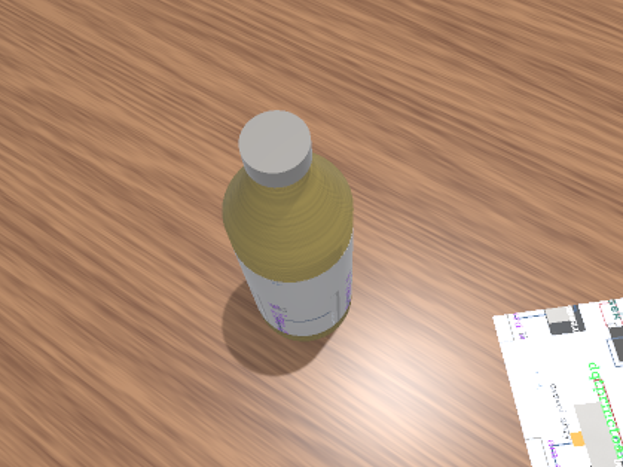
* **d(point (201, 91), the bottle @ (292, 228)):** 27.3 centimeters
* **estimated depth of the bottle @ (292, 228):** 30.2 centimeters
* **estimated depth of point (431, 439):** 42.6 centimeters
